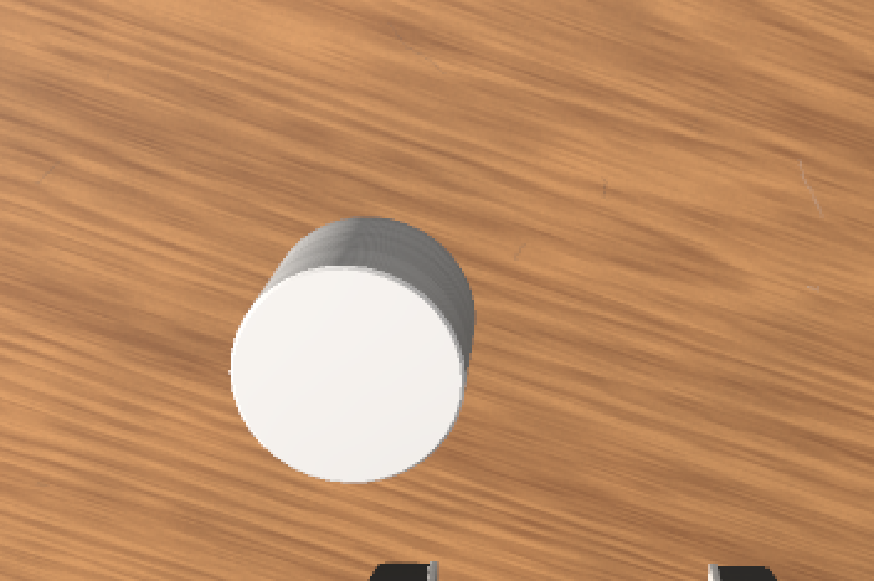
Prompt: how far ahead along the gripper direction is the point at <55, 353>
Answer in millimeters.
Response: Something like 21 millimeters.

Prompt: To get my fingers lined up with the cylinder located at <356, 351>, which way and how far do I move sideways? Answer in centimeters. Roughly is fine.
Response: 3 centimeters to the left to line up with the cylinder located at <356, 351>.

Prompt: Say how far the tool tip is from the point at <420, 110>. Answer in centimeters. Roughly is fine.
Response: Distance is 8 centimeters.

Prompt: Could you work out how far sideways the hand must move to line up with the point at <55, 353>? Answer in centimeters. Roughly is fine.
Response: It's 9 centimeters to the left.

